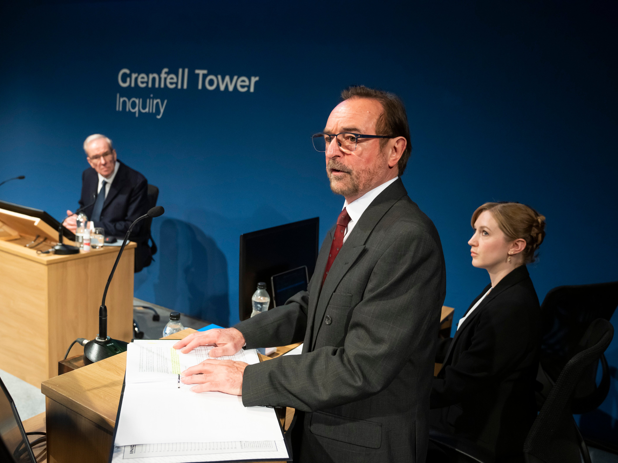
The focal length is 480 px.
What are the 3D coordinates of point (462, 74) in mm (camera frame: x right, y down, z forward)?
(993, -1017, 3136)

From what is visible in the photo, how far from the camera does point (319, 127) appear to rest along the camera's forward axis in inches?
146

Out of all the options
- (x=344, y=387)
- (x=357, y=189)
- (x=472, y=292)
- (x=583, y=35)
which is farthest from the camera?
(x=472, y=292)

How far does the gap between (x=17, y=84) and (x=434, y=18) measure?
16.2ft

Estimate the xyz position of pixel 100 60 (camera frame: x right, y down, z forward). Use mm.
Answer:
(-2119, -1734, 4899)

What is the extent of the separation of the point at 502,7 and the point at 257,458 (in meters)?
3.01

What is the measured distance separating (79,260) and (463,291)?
8.35 feet

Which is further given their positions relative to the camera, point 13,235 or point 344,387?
point 13,235

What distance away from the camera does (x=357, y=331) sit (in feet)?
3.50

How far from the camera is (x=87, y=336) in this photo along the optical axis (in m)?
3.23

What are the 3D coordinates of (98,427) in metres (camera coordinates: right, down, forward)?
(-0.48, 0.45, 1.10)

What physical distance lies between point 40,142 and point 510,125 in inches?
196

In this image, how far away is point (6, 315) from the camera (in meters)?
3.15

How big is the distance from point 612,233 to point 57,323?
3.37 m

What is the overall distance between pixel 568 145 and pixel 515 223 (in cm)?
109

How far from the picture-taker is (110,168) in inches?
150

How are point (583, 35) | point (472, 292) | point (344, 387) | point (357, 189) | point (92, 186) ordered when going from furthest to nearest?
point (92, 186)
point (472, 292)
point (583, 35)
point (357, 189)
point (344, 387)

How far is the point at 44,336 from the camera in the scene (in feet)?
9.70

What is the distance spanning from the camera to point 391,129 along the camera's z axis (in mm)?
1233

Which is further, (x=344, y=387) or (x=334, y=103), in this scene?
(x=334, y=103)

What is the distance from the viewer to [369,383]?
1.03 m

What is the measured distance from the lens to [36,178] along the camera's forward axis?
5.63 meters

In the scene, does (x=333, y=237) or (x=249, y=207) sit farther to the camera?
(x=249, y=207)
